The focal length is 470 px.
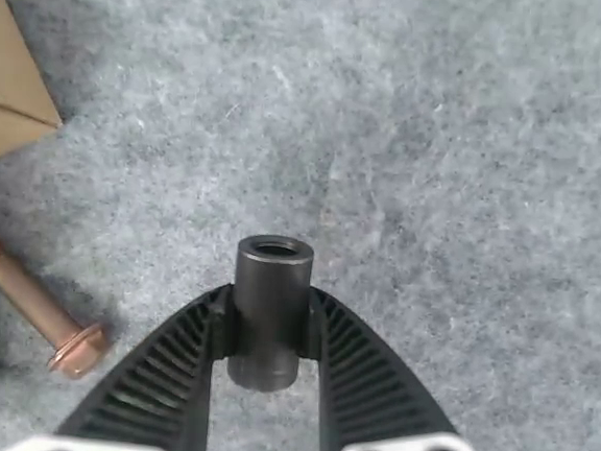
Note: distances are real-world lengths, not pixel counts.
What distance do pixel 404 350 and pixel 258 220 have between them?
0.064 meters

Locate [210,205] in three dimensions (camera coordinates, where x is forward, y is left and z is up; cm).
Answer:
(15.3, 3.0, 0.7)

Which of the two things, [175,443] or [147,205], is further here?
[147,205]

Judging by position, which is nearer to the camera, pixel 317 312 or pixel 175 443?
pixel 175 443

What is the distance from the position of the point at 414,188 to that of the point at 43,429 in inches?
5.97

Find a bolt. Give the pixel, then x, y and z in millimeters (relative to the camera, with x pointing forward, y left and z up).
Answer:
(23,292), at (149, 88, -21)

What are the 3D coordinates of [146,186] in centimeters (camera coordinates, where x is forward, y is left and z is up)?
(15.3, 5.0, 1.3)

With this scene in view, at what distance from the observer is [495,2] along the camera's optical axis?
144 mm

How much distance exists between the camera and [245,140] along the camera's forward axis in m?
0.151

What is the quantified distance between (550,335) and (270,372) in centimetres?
9.5

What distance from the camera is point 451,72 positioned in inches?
5.77

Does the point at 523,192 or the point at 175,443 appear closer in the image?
the point at 175,443

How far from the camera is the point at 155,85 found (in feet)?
0.490

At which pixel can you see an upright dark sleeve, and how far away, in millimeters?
[270,288], 116 millimeters

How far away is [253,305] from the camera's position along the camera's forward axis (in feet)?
0.387

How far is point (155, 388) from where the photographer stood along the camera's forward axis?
0.297 ft

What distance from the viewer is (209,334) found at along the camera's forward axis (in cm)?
11.1

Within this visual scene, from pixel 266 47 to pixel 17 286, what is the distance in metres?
0.110

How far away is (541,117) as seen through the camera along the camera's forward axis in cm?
14.8
